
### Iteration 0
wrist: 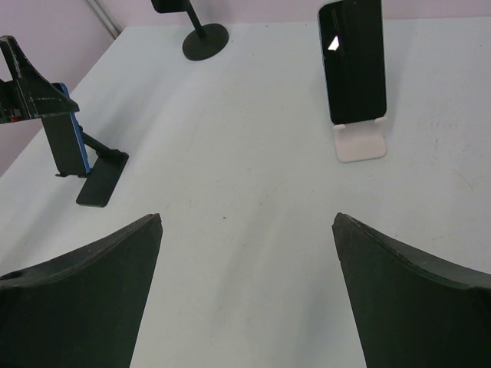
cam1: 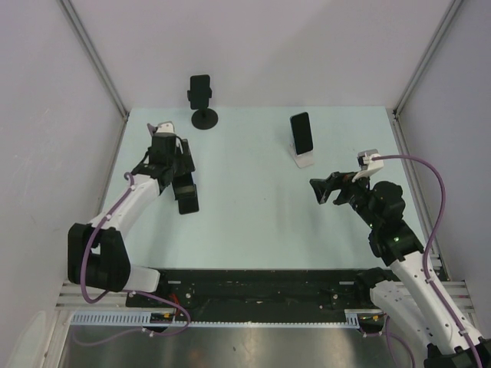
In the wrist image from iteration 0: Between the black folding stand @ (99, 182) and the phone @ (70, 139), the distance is 0.104 m.

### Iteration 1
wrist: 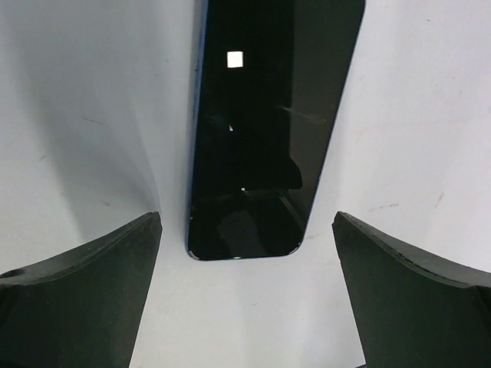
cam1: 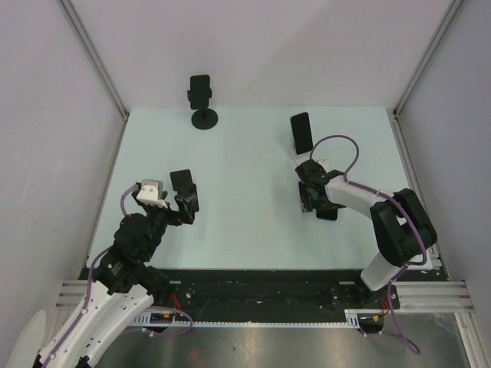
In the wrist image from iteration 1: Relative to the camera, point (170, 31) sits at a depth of 0.127 m.
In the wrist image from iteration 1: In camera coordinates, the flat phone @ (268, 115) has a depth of 0.149 m.
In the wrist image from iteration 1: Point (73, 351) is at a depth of 0.079 m.
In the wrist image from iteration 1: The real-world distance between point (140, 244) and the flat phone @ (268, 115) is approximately 0.084 m.
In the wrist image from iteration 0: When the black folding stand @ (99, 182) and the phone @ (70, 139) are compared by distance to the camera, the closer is the phone.
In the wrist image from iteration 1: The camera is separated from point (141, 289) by 0.124 m.
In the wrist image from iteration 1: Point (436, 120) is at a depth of 0.187 m.
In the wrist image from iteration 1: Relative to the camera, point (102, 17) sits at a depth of 0.118 m.
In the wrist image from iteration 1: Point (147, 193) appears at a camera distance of 0.153 m.
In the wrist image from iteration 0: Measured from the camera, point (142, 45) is 0.767 m away.
